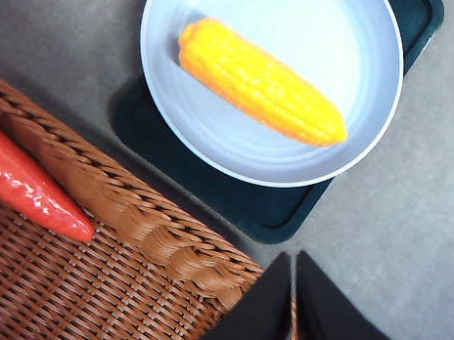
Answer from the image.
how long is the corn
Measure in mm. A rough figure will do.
About 142 mm
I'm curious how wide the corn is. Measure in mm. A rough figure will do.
About 47 mm
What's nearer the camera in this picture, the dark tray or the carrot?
The carrot
